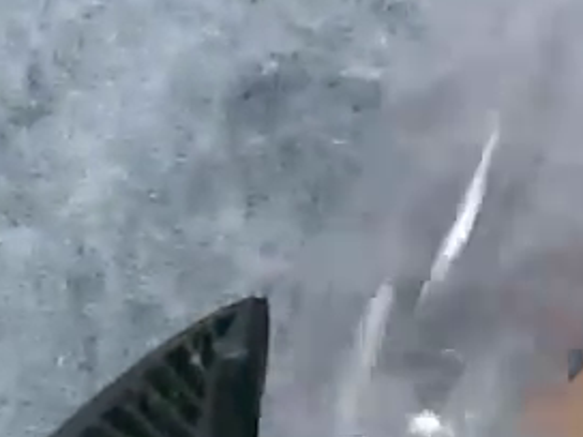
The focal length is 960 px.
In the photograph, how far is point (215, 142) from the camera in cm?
18.3

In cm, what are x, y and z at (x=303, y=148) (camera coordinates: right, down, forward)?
(0.2, -1.3, 18.1)

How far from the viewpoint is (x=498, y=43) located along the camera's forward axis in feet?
0.57

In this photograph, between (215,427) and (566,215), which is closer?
(215,427)

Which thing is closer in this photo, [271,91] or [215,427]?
[215,427]

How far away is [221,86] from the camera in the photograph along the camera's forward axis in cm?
18.2

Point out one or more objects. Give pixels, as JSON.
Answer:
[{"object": "clear bottle", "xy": [459, 200]}]

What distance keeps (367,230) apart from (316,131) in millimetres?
21

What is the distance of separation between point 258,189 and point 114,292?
33mm

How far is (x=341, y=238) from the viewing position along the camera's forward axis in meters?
0.18

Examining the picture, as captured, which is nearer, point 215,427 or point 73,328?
point 215,427

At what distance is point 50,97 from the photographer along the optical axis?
0.19 m

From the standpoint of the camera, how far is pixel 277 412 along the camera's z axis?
0.610ft

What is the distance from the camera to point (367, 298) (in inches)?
7.15

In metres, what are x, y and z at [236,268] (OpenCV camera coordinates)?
(-0.010, 0.009, 0.184)

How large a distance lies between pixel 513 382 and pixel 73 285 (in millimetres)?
85

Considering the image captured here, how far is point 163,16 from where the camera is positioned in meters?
0.18

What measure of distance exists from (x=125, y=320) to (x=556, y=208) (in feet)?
0.27
